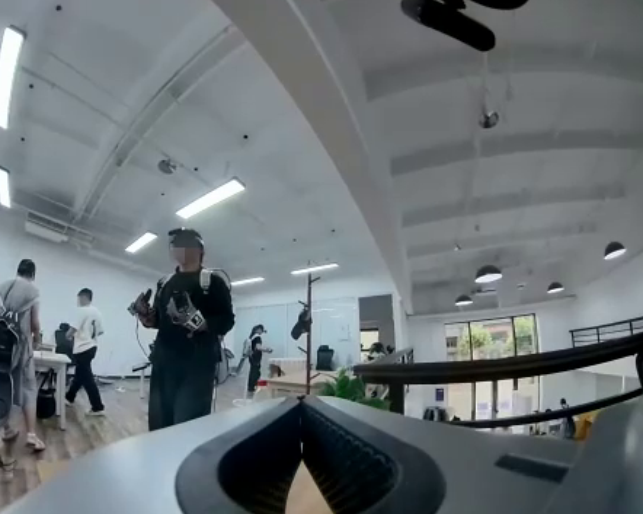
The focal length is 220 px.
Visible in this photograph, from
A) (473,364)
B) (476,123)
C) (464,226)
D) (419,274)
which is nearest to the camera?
(473,364)

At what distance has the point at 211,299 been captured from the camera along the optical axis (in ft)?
3.816

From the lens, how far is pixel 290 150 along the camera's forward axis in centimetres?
284.3

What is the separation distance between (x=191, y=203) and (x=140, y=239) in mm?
1708

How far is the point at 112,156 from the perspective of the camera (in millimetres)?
2014

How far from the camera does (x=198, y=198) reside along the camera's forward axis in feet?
7.841

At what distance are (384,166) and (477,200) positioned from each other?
2.067 m

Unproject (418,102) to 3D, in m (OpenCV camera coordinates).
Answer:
(1.115, -1.787, 2.250)

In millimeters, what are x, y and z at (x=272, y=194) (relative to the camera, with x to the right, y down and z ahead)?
(-810, -1079, 3675)

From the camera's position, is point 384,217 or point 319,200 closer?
point 384,217

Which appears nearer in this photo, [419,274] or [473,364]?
[473,364]

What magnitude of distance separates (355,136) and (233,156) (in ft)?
7.563

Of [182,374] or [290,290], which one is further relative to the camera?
[290,290]

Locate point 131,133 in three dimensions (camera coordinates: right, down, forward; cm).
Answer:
(-206.1, -149.9, 185.1)

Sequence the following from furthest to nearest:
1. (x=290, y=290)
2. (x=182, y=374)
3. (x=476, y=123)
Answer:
(x=290, y=290)
(x=476, y=123)
(x=182, y=374)

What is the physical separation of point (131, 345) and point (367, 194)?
228.28 inches

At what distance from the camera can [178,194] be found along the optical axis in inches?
129.64

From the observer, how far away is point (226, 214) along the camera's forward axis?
13.430ft

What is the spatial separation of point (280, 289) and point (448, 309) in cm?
560.4

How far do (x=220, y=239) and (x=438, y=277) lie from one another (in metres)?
6.746

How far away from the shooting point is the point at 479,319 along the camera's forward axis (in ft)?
20.953

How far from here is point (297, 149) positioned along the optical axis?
283.4 centimetres

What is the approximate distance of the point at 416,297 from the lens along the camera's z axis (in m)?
7.352
